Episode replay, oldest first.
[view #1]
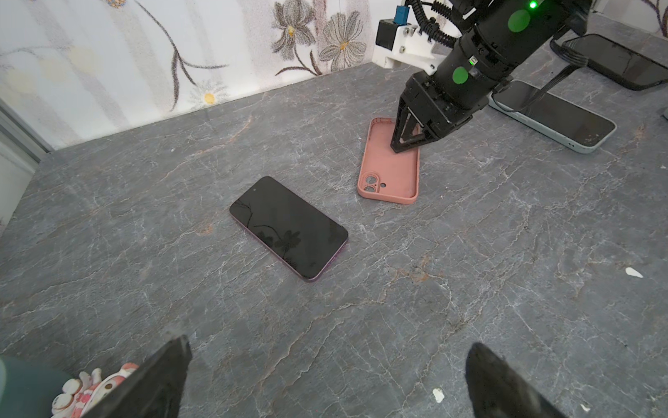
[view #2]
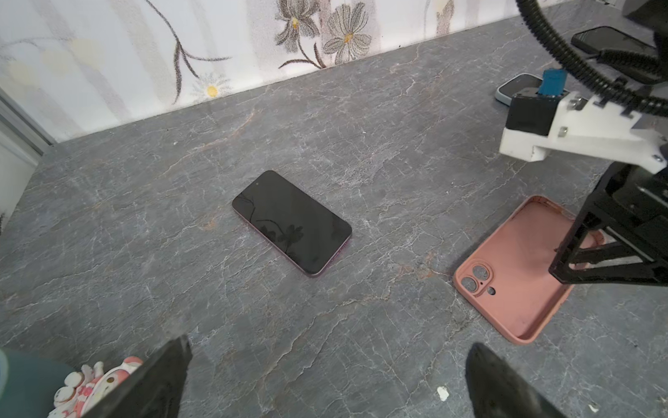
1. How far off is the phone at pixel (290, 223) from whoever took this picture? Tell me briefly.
12.7 in from the camera.
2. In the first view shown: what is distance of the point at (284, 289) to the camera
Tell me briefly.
11.6 in or so.
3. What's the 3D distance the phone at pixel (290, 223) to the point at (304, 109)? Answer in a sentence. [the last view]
I'd say 8.7 in.
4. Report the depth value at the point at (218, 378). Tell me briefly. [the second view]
Roughly 9.8 in from the viewpoint.
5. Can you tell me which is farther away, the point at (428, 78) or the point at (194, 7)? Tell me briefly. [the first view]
the point at (194, 7)
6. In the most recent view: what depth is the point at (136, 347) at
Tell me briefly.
Around 10.6 in.
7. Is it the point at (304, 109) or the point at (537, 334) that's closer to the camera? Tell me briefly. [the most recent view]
Looks like the point at (537, 334).
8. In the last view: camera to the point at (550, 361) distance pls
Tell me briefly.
Roughly 9.3 in from the viewpoint.
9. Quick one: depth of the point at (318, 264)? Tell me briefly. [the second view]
About 11.6 in from the camera.
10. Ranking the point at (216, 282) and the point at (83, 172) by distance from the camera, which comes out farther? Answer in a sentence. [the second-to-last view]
That's the point at (83, 172).
